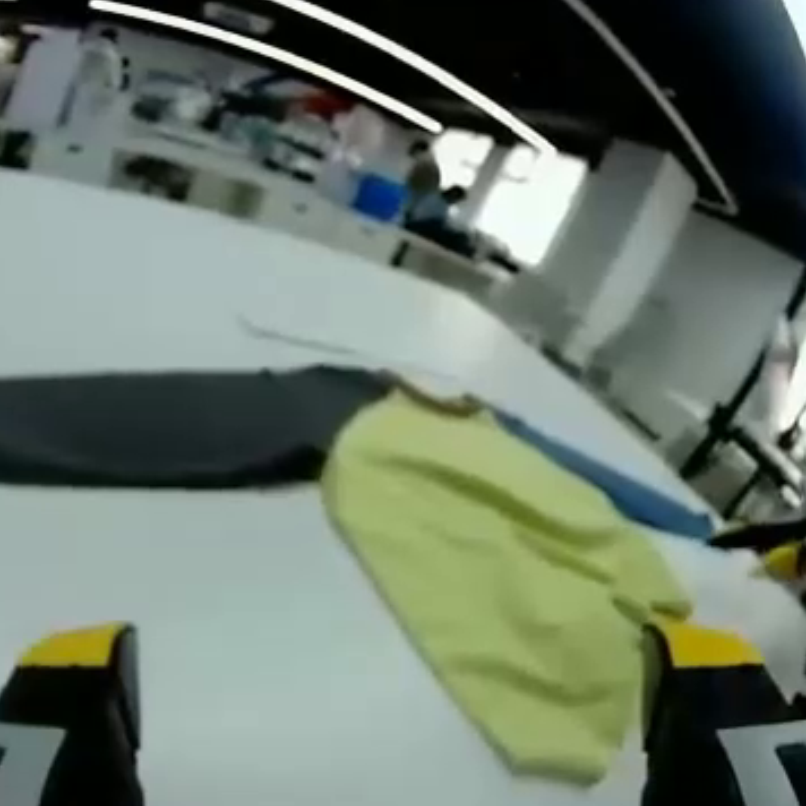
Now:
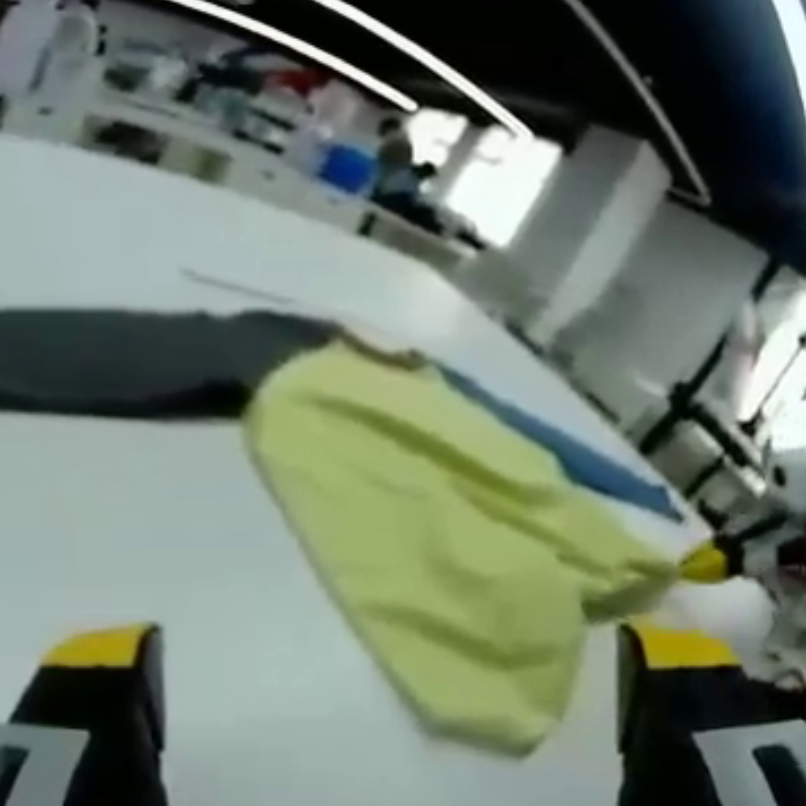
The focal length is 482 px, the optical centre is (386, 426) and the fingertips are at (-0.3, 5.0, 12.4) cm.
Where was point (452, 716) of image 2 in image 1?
[530, 757]
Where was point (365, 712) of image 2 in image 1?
[443, 752]
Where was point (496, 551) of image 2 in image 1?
[561, 597]
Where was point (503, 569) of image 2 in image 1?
[569, 615]
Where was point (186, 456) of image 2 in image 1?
[267, 525]
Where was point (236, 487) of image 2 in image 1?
[321, 556]
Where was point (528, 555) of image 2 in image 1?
[588, 598]
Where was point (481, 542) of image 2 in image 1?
[547, 590]
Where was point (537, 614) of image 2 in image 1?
[600, 655]
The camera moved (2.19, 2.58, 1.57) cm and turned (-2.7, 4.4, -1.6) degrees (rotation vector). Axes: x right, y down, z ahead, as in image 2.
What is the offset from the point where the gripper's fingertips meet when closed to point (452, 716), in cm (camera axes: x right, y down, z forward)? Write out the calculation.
In image 1: (530, 757)
Lens distortion: too large to triangulate
Depth by eye: about 18.3 cm
Right of the camera: about 2.9 cm
Down from the camera: about 12.8 cm
Offset = (right, down, depth) - fingertips = (2.9, 12.8, 18.3) - (-0.3, 5.0, 12.4) = (3.2, 7.8, 5.9) cm
Would closing now pinch that exact spot? no
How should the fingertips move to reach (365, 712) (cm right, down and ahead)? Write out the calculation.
In image 1: (443, 752)
Lens distortion: too large to triangulate
Depth by eye: about 17.0 cm
Right of the camera: about -0.9 cm
Down from the camera: about 11.6 cm
Offset = (right, down, depth) - fingertips = (-0.9, 11.6, 17.0) - (-0.3, 5.0, 12.4) = (-0.6, 6.6, 4.6) cm
Would closing now pinch that exact spot? no
